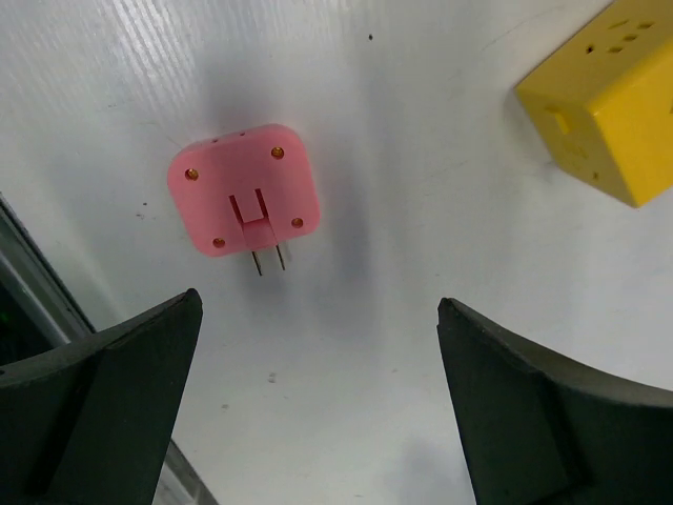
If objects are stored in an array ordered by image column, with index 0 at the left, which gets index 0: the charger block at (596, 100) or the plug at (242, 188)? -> The plug
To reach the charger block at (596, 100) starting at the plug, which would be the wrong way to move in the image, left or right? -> Left
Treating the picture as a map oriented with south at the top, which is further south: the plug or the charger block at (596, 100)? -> The charger block
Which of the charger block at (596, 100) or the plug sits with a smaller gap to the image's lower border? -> The plug
